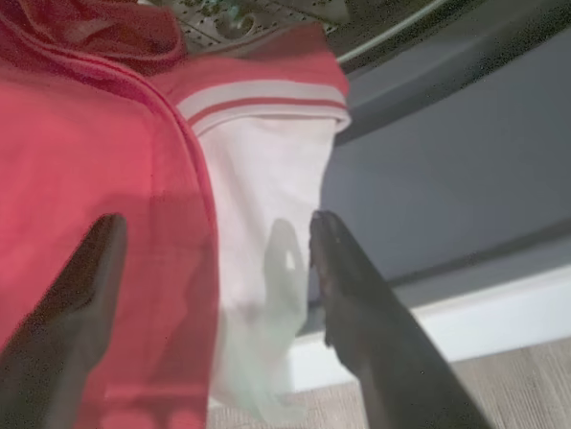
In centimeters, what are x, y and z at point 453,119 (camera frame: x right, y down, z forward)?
(4.9, -2.8, 14.3)

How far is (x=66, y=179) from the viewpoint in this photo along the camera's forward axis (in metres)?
0.132

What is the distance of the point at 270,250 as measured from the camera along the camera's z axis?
14.2 cm

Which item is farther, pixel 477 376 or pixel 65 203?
pixel 477 376

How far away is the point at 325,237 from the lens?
0.323ft

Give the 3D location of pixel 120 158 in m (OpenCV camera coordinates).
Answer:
(-0.050, -0.017, 0.138)

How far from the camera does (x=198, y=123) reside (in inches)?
5.60

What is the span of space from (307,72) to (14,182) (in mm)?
96

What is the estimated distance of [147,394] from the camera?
4.89 inches

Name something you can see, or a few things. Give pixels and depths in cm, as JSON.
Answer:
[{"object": "grey gasket", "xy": [532, 126], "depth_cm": 12.8}]

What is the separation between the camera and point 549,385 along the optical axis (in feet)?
1.756

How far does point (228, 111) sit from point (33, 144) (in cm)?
5.9

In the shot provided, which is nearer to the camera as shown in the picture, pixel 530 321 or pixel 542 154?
pixel 542 154

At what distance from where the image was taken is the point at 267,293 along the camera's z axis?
142mm

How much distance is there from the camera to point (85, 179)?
134 millimetres

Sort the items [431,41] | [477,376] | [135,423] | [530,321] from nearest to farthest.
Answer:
[135,423] → [431,41] → [530,321] → [477,376]

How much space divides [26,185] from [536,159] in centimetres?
13.7
